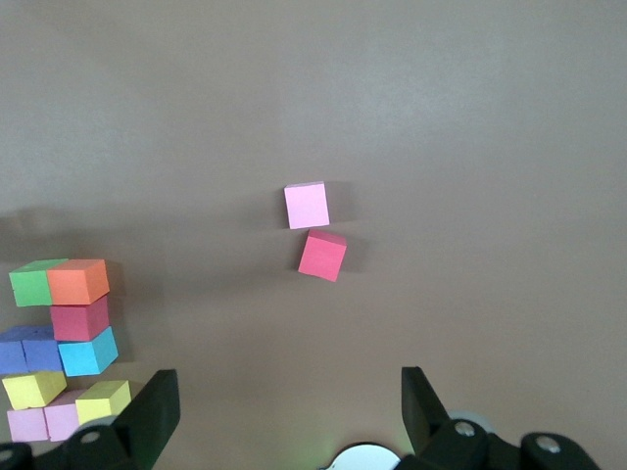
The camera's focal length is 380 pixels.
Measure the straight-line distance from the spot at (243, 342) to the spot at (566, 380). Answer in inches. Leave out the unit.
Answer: 22.9
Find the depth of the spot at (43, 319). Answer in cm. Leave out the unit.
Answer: 68.2
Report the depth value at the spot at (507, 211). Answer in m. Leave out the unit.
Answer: 0.606
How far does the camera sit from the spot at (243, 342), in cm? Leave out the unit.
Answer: 67.8
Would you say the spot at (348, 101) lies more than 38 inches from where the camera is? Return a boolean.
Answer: False
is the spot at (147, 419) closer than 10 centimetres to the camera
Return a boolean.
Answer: False
